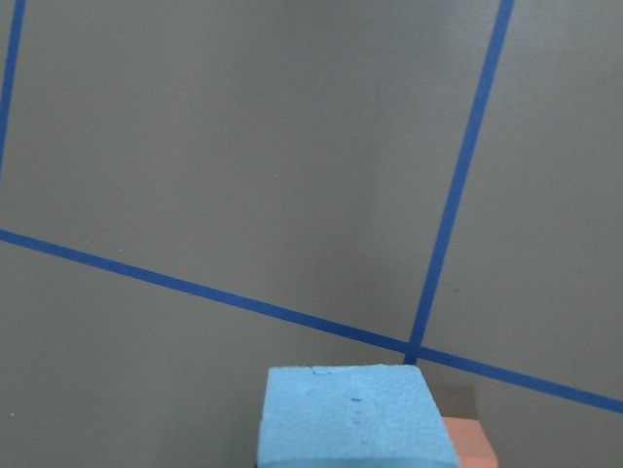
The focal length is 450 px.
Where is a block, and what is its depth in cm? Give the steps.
Pixel: (353, 416)
Edge pixels: (263, 416), (440, 416)
Apparent span = 440 - 263 = 177 px
True span ≈ 5.0 cm
Distance = focal length × true span / apparent span = 450 × 5.0 / 177 = 12.7 cm
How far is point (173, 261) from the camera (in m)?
0.389
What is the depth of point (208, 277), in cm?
38.6
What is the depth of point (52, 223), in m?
0.402
